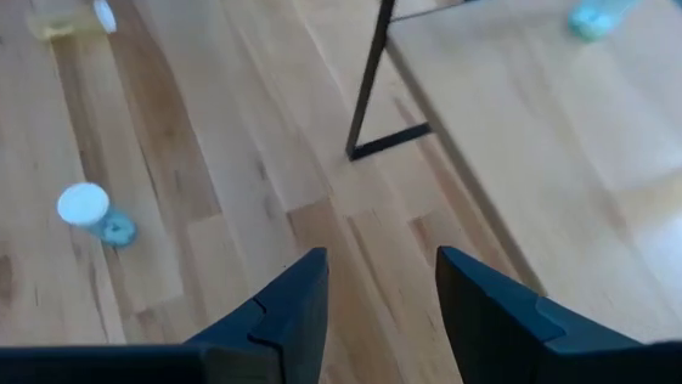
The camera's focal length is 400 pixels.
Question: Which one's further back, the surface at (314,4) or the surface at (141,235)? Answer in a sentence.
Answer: It's the surface at (314,4).

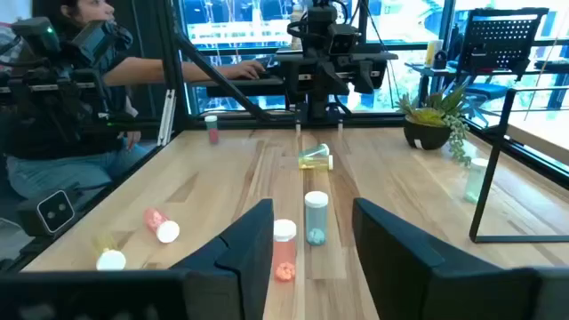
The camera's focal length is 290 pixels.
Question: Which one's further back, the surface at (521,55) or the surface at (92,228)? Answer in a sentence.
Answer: It's the surface at (521,55).

